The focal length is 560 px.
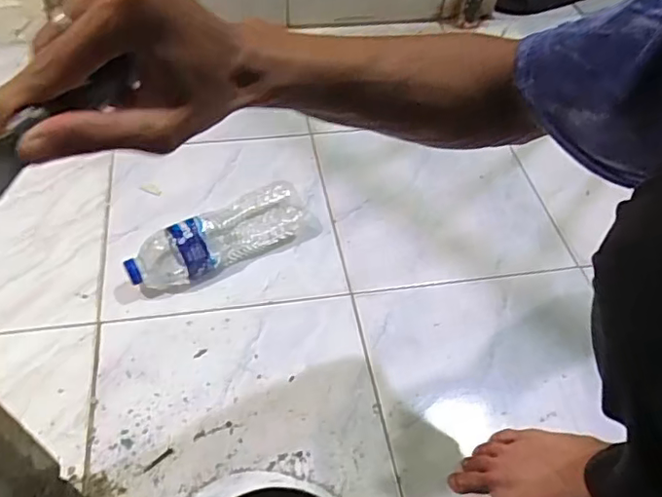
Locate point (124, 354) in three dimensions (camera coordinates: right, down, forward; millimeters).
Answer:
(-232, 119, 614)

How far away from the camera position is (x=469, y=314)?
67.7 centimetres

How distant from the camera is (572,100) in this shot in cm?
34.9

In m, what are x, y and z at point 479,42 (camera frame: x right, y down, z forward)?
(0.102, -0.141, 0.385)

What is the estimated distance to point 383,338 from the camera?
64.7 centimetres

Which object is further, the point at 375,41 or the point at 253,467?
the point at 253,467

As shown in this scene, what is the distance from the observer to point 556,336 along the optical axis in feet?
2.157

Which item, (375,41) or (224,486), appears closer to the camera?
(375,41)

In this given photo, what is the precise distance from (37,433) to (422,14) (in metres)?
0.938

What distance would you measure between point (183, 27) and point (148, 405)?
0.440 meters

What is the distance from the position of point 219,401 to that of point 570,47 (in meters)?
0.459

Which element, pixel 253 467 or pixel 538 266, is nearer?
pixel 253 467

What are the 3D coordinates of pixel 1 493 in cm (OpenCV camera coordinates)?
(-20.6, 15.3, 33.9)

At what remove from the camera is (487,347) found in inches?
25.55

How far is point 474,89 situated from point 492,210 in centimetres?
42.7

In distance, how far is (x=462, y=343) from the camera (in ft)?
2.138

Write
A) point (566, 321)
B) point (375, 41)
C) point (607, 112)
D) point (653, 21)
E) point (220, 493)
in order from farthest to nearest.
point (566, 321), point (220, 493), point (375, 41), point (607, 112), point (653, 21)

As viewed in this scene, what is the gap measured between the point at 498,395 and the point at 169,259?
405 mm

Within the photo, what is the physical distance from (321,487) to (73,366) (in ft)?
0.973

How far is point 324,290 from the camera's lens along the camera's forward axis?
0.686m

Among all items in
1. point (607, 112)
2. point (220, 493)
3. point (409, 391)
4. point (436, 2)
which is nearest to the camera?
point (607, 112)

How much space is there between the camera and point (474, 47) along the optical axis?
38.2 centimetres

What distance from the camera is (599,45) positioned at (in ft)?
1.052
